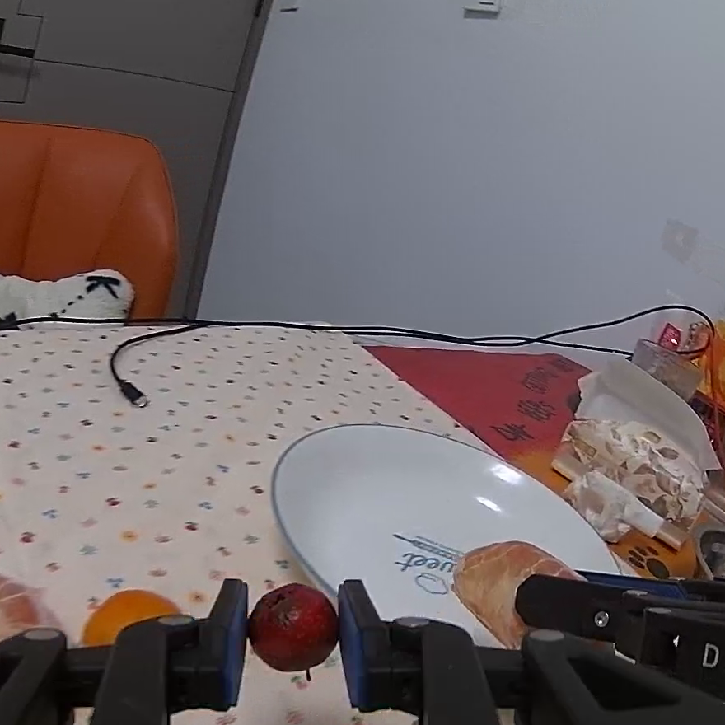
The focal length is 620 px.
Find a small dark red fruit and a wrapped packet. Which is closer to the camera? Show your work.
Small dark red fruit: pixel (293, 621), depth ≈ 13.3 cm
Wrapped packet: pixel (631, 459), depth ≈ 45.3 cm
Comparison: 13.3 < 45.3
Closer: small dark red fruit
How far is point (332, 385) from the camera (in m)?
0.54
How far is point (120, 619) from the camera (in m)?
0.21
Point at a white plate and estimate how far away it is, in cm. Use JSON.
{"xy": [385, 474], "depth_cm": 38.3}
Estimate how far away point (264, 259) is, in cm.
161.1
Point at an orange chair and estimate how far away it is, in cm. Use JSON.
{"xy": [22, 211], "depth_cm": 80.0}
